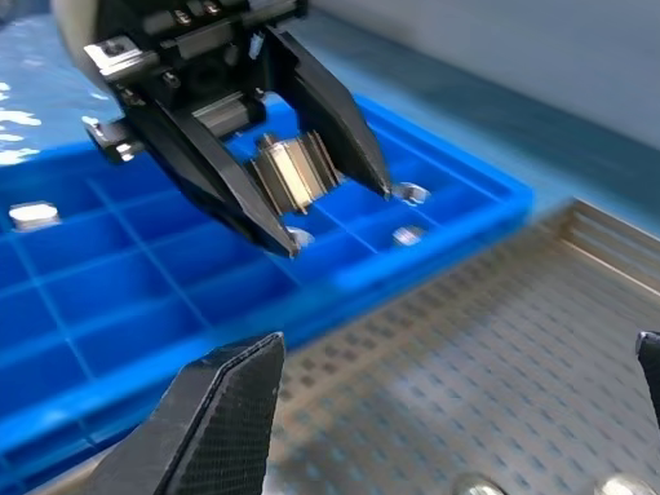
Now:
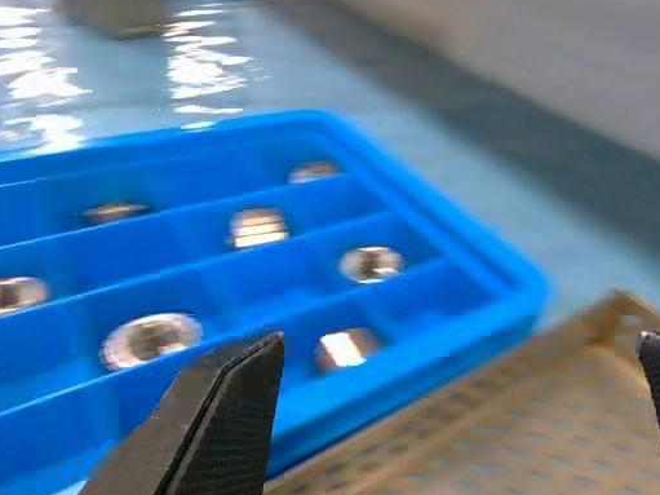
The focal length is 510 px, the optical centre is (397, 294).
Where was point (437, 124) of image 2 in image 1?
[422, 102]
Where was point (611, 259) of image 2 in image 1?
[565, 189]
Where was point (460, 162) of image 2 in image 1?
[447, 129]
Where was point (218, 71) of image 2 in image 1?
hidden
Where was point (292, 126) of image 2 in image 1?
hidden
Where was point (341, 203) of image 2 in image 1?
hidden
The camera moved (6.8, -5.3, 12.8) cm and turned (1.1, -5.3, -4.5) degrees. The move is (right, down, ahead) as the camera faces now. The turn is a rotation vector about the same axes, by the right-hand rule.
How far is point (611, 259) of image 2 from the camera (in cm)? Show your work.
In image 1: (565, 189)
Lens distortion: small
Without the rotation = (565, 189) rotated by (-1.1, 5.3, 4.5) degrees = (626, 211)
Disparity in y = 211 − 259 = -48 px
Pixels from centre = 211 − 294 = -83 px
Depth = (focal length × move down − pixels from centre × move ahead) / disparity = (510 × (-5.3) − (-83) × 12.8) / (-48) = (-2703 − (-1062.4)) / (-48) = -1640.6 / (-48) = 34.2 cm
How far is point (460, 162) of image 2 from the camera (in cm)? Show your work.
In image 1: (447, 129)
Lens distortion: small
Without the rotation = (447, 129) rotated by (-1.1, 5.3, 4.5) degrees = (507, 144)
Disparity in x = 507 − 460 = 47 px
Pixels from centre = 507 − 397 = 110 px
Depth = (focal length × move right − pixels from centre × move ahead) / disparity = (510 × 6.8 − 110 × 12.8) / 47 = (3468 − 1408) / 47 = 2060 / 47 = 43.8 cm
